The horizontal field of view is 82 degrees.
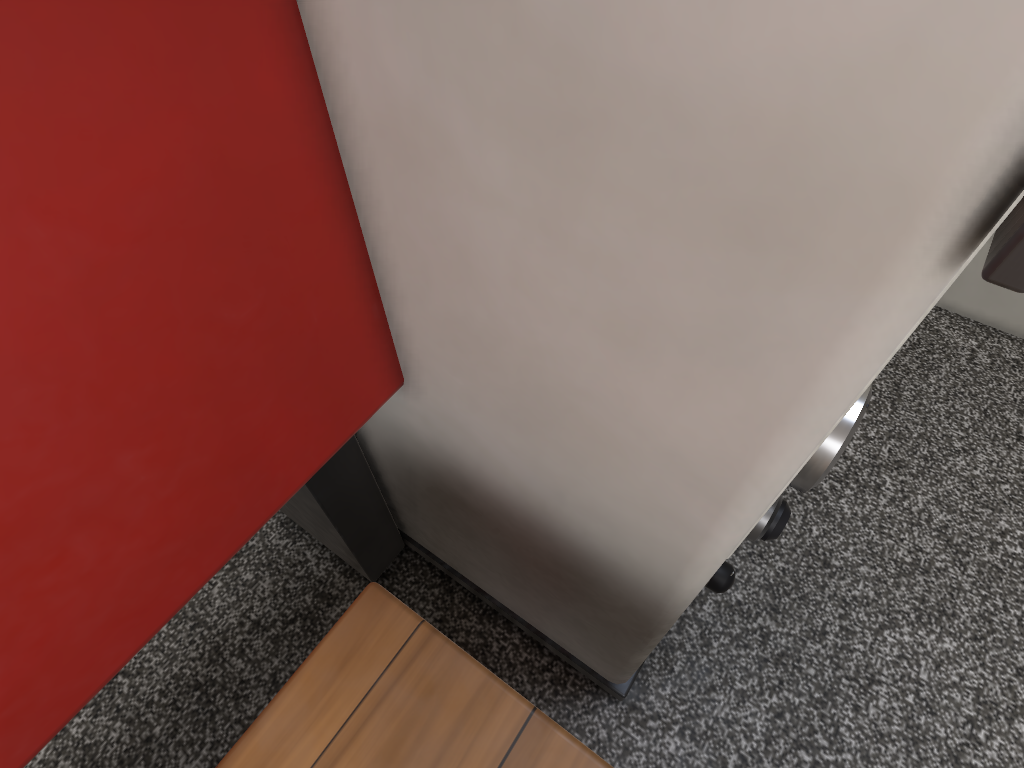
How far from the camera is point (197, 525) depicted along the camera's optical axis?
1.848 ft

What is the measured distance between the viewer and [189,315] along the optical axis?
1.470 ft

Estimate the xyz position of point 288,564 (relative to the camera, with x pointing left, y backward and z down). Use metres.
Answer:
(0.560, -1.461, 0.452)

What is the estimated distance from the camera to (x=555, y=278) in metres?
0.44

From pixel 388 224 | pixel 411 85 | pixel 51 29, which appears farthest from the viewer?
pixel 388 224

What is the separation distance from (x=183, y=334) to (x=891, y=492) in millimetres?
1697

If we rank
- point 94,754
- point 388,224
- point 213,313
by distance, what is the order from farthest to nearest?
point 94,754 → point 388,224 → point 213,313

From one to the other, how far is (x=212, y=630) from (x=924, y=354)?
214.1 cm

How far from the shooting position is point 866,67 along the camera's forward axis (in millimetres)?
237

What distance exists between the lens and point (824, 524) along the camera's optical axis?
149.6cm

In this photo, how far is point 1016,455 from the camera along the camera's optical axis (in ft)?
5.25

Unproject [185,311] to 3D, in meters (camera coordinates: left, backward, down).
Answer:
(0.248, -0.443, -0.055)

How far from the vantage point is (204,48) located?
1.205ft

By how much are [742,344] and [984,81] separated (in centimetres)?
18.4

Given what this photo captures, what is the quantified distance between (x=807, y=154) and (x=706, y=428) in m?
0.23

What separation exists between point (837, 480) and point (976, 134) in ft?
5.07

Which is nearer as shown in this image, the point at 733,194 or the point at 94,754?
the point at 733,194

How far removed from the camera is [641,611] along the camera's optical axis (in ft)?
2.72

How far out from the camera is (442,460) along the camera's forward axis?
0.89m

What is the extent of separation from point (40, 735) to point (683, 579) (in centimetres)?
64.6

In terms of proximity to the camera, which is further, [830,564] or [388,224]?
[830,564]

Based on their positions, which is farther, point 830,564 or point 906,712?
point 830,564

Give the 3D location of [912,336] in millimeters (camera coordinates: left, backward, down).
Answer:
(-1273, -1855, -151)
